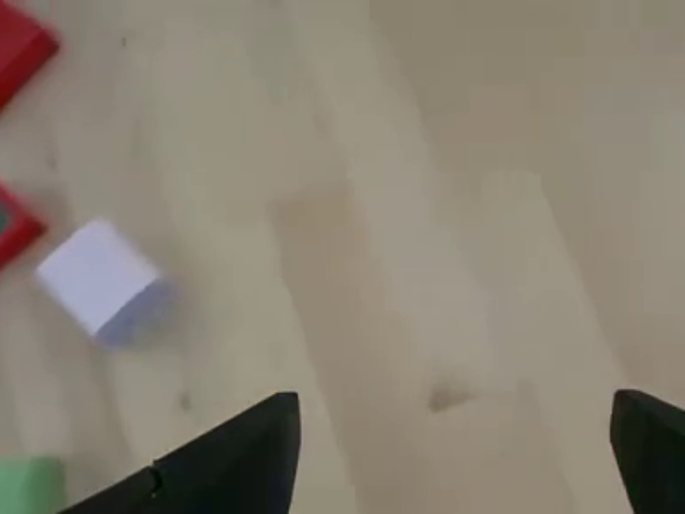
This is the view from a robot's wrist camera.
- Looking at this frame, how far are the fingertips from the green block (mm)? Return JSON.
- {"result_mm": 225}
